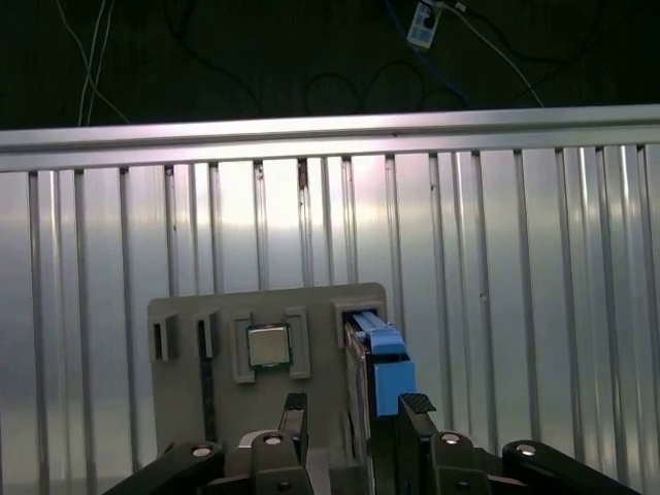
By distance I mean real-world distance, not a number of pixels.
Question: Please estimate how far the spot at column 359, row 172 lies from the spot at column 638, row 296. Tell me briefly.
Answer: Around 284 mm.

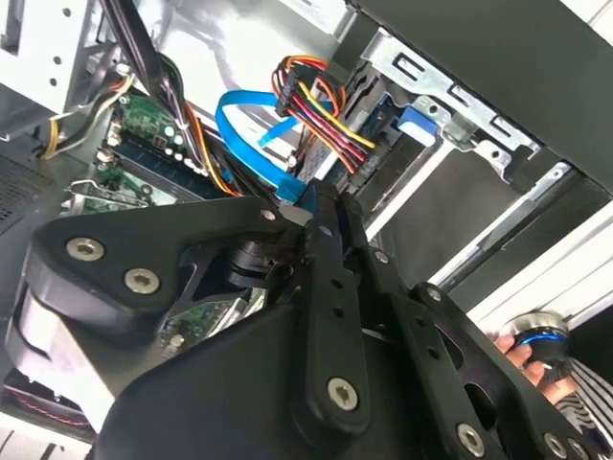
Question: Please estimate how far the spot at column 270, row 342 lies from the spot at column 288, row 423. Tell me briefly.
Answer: Around 17 mm.

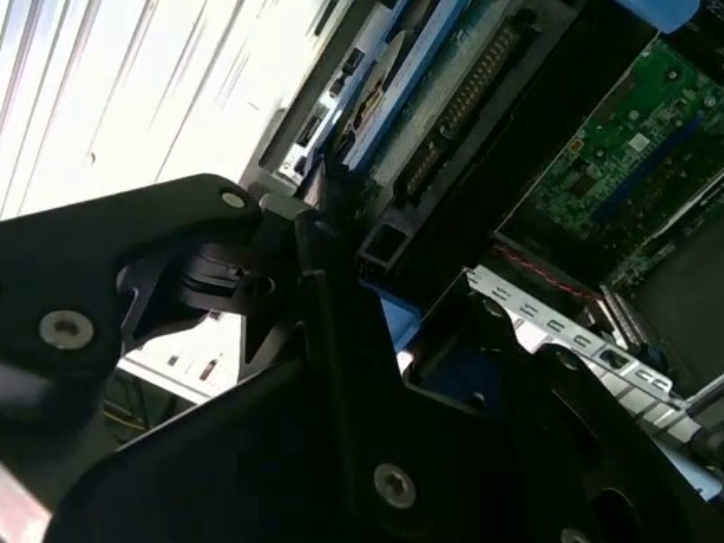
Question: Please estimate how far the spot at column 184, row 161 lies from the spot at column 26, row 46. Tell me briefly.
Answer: Around 155 mm.

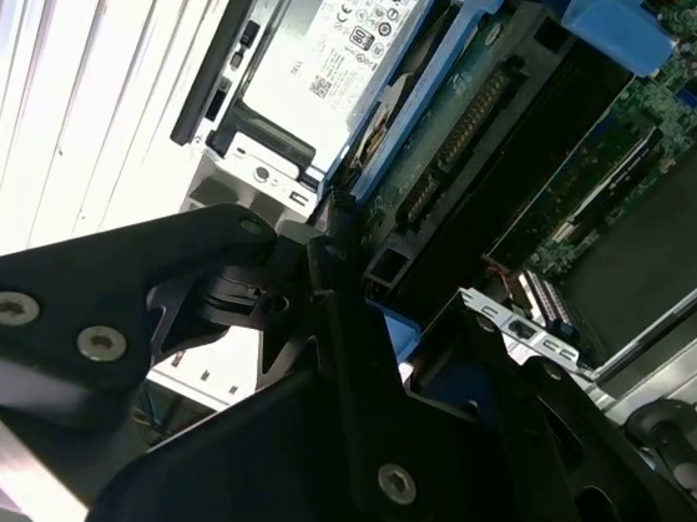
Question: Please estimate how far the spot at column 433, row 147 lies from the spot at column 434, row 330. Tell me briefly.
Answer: Around 48 mm.

